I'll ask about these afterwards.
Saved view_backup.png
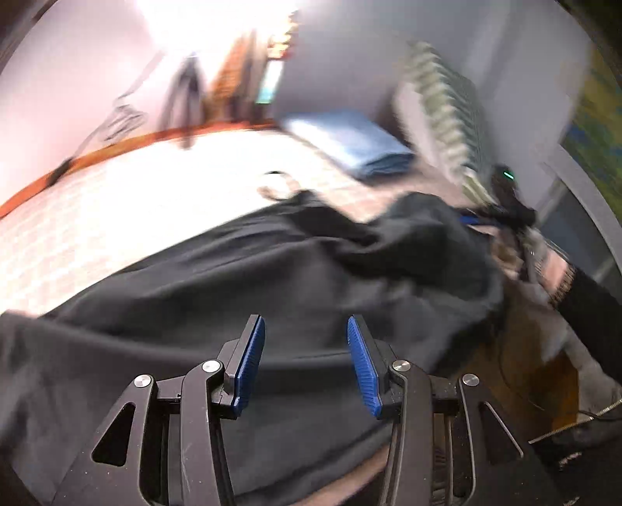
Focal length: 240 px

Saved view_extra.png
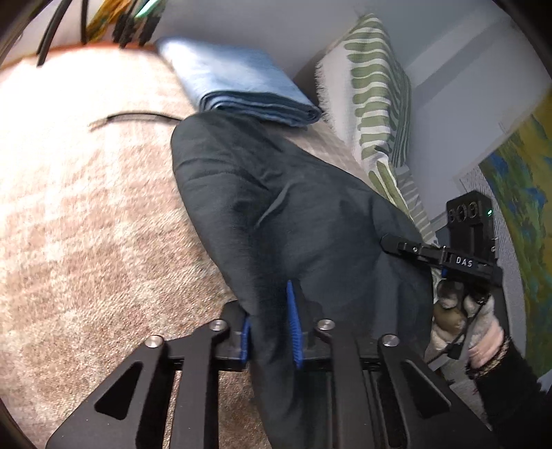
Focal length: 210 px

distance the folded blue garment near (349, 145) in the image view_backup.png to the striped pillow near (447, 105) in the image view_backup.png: 433 millimetres
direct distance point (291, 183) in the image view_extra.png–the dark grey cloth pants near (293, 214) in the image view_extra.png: 34 millimetres
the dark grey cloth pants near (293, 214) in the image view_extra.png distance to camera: 170 millimetres
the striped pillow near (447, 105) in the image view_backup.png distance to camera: 488 millimetres
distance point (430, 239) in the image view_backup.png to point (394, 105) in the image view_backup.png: 604 millimetres
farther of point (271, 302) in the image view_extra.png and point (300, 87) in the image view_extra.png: Point (300, 87) in the image view_extra.png
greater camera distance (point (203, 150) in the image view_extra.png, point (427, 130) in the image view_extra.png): Point (427, 130) in the image view_extra.png
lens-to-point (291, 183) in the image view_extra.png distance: 188 millimetres
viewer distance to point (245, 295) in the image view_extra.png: 99 millimetres
